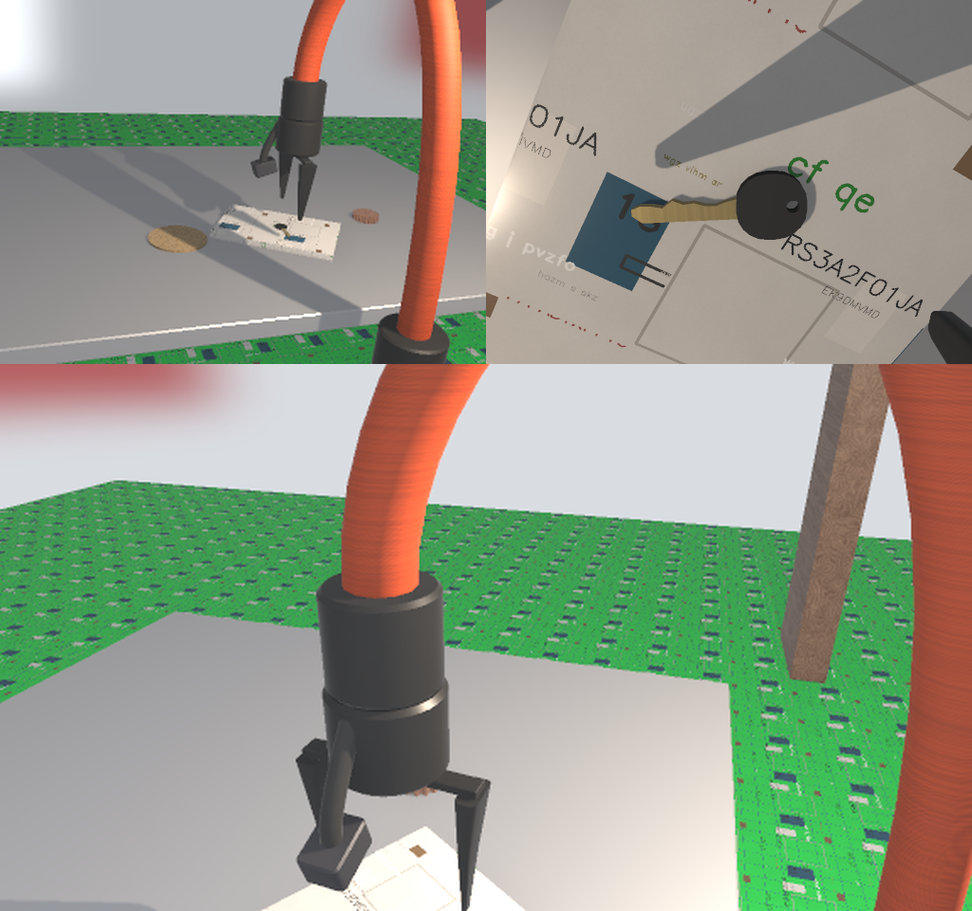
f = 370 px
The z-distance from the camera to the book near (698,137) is 0.109 m.
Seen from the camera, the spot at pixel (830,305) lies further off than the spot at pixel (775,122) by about 0.020 m.
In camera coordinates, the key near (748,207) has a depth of 0.113 m.
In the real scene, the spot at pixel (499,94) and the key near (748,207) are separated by 0.086 m, point to point.
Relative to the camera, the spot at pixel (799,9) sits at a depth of 0.098 m.
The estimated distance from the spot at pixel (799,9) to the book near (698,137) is 0.045 m.
